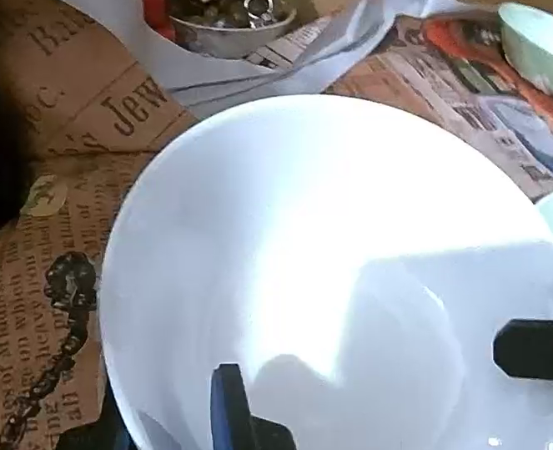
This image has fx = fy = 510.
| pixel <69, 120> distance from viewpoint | 26cm |
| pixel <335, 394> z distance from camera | 16cm |
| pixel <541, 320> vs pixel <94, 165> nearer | Pixel <541, 320> |
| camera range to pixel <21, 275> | 21cm |
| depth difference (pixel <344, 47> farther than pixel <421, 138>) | 24cm |
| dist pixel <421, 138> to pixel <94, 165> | 18cm |
